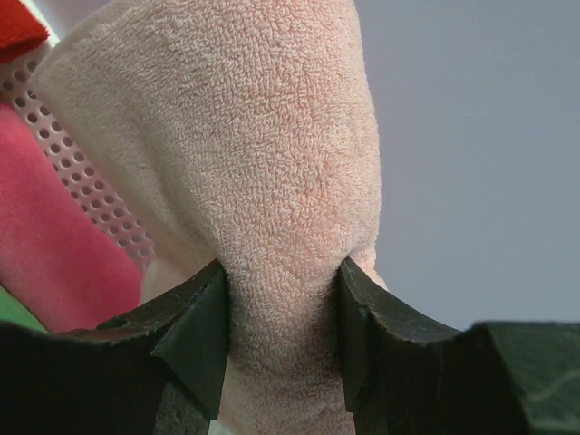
Question: How far is the spot at pixel (x=349, y=271) from me, looking through this camera? [millimetres]
Answer: 118 mm

Question: In this image, is the towel near (x=245, y=136) over 170 mm away from the camera?
Answer: Nope

Question: Please compute the straight-line distance between the spot at pixel (x=529, y=198) and the towel near (x=245, y=136). [millimetres]
Answer: 248 mm

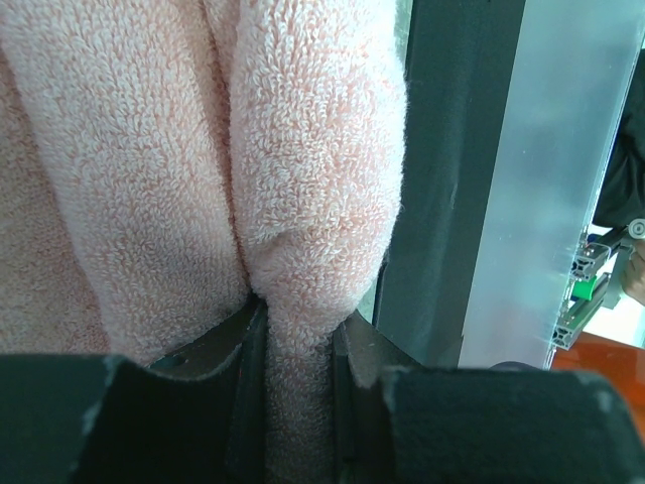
Question: How far is the spot at pixel (x=38, y=100) from me, looking through this camera? [millimetres]
Answer: 80 mm

Question: In this image, is the towel near (x=313, y=202) over 250 mm away from the camera?
Answer: Nope

Question: Please compute the straight-line distance between the spot at pixel (x=480, y=261) and the towel near (x=313, y=202). [millimetres]
Answer: 261 mm

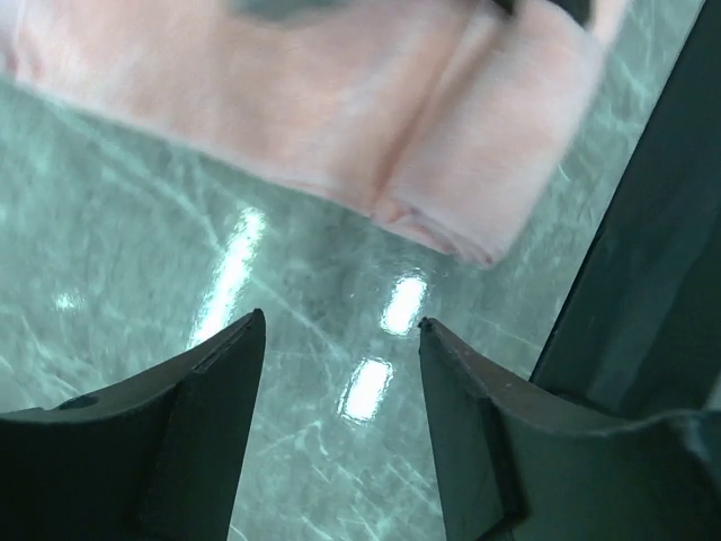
Question: How far is the towel near (x=451, y=203) from me, looking through this camera? [millimetres]
Answer: 208 mm

Question: In this image, is the spot at pixel (x=335, y=269) over 510 mm away from the camera?
Answer: Nope

Question: Please compute the straight-line distance between the spot at pixel (x=150, y=522) and the towel near (x=451, y=203). [millimetres]
Answer: 173 mm

